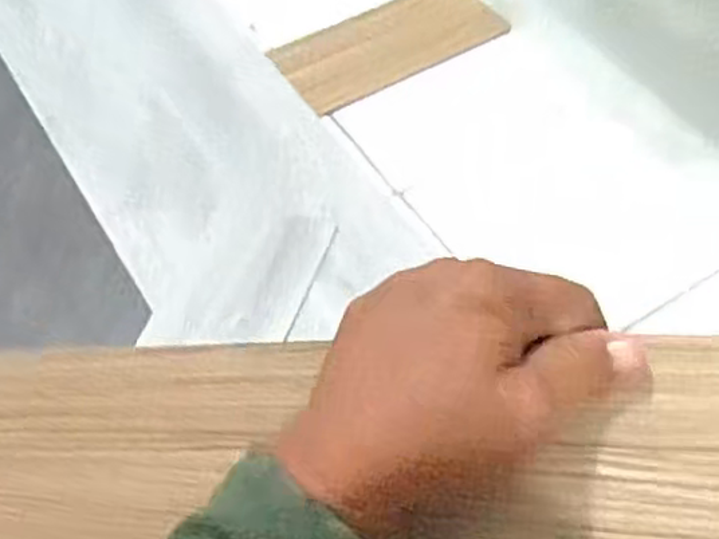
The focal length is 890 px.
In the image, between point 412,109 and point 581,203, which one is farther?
point 412,109

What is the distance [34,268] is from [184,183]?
0.645ft

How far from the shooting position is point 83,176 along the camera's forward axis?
44.03 inches

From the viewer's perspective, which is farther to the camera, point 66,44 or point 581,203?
point 66,44

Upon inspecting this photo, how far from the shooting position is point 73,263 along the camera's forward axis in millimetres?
1038

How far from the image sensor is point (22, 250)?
105.9 cm

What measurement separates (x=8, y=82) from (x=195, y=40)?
0.256 m

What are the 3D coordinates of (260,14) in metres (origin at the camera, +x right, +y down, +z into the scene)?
(-0.137, -0.355, 1.248)

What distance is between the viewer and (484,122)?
113.9 centimetres

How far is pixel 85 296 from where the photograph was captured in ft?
3.313

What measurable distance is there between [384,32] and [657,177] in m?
0.429

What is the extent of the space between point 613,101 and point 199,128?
20.53 inches

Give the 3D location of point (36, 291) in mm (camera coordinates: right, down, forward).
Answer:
(-361, 25, 1029)

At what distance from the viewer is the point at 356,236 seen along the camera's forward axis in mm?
1051

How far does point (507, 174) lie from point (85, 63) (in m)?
0.594

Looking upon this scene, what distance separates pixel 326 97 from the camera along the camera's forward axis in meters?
1.170

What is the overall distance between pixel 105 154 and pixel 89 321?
0.814 ft

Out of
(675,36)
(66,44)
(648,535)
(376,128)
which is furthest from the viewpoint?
(66,44)

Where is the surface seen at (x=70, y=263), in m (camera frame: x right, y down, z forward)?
(-0.329, -0.007, 1.042)

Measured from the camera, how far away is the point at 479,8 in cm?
122.4

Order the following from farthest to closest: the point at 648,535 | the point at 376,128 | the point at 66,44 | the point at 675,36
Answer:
the point at 66,44 > the point at 376,128 > the point at 675,36 > the point at 648,535

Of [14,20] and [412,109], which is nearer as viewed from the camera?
[412,109]

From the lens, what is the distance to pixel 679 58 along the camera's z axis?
3.253ft
